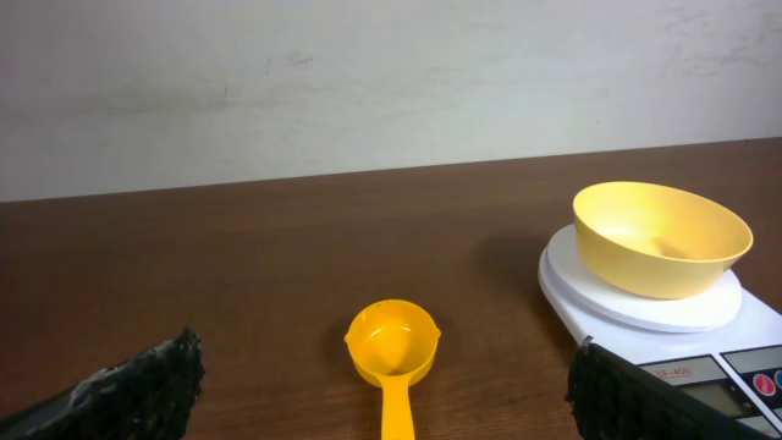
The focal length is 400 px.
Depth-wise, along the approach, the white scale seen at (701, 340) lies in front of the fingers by 14.4 cm.
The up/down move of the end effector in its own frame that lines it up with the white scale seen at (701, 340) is 12.8 cm down.
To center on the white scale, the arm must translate right.
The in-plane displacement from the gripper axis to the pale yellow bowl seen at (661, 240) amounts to 24.3 cm right and 9.9 cm down.
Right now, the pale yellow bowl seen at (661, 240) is 35.6 cm from the gripper tips.
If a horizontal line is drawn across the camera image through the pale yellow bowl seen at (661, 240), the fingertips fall below it.
